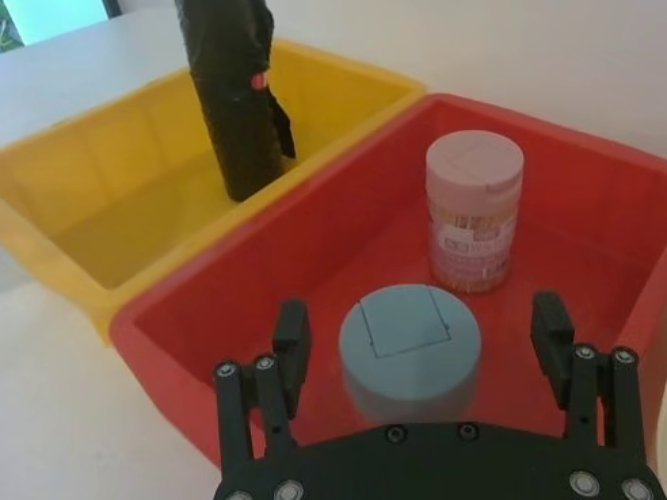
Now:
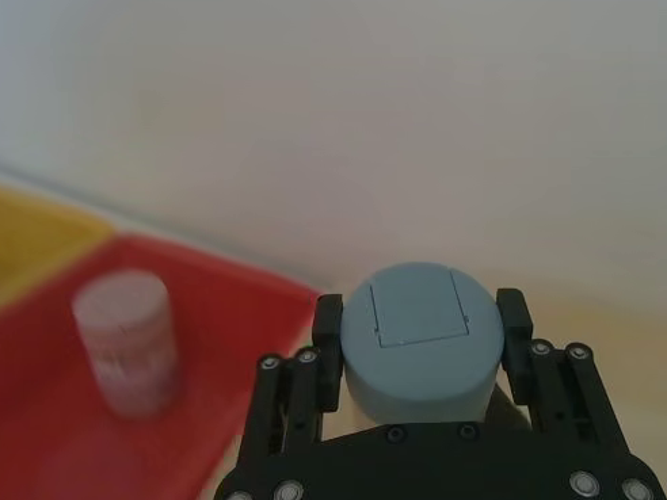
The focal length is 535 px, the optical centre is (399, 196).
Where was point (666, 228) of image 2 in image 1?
out of view
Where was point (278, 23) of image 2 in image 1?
out of view
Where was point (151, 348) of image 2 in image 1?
[505, 215]
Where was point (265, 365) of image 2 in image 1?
on the gripper
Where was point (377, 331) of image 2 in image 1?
moved
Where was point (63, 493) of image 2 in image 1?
hidden
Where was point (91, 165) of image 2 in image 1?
[373, 27]
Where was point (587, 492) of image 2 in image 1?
on the gripper
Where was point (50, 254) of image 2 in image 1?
[348, 114]
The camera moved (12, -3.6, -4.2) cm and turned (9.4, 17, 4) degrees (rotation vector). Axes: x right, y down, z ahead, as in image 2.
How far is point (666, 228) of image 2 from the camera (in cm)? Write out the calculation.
In image 1: out of view, so can't triangulate
Depth: about 33.9 cm
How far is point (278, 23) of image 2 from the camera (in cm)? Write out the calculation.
In image 1: out of view, so can't triangulate
Depth: about 36.1 cm
